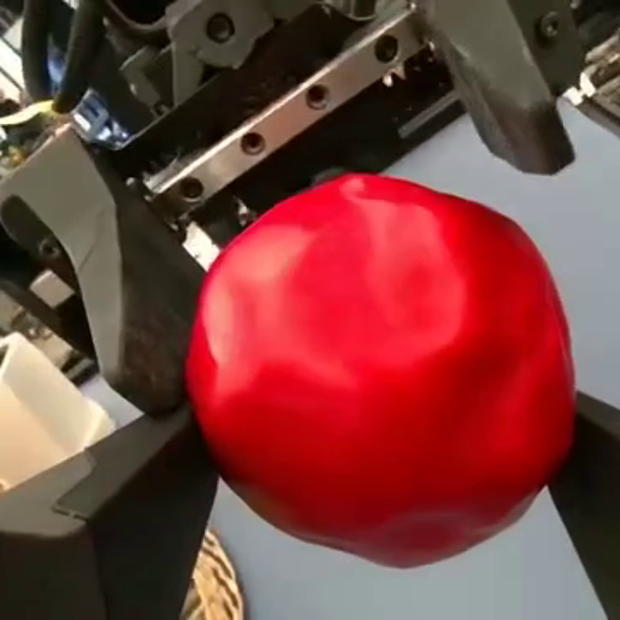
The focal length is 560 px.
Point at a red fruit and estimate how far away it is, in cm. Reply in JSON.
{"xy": [381, 369], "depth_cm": 7.6}
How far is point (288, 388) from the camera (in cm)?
7.8
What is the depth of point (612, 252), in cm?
34.3
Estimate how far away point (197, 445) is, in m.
0.087
